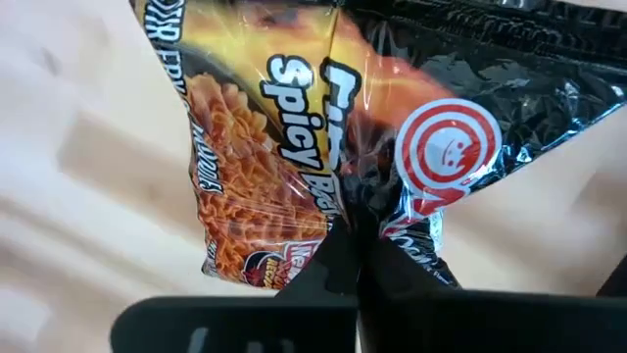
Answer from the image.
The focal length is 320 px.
farther from camera: the spot at pixel (408, 122) or the spot at pixel (24, 191)?
Options: the spot at pixel (24, 191) | the spot at pixel (408, 122)
the spot at pixel (24, 191)
Work out how far the spot at pixel (64, 151) is from the camera's viewpoint.
Options: 22 in | 11 in | 15 in | 7 in
7 in
Work out how much farther the spot at pixel (150, 130) lies from the camera than the spot at pixel (294, 162) does.
Options: 4 in | 6 in
4 in
Judge whether the spot at pixel (59, 142) lies more than 3 in away from the camera.
Options: No | Yes
Yes
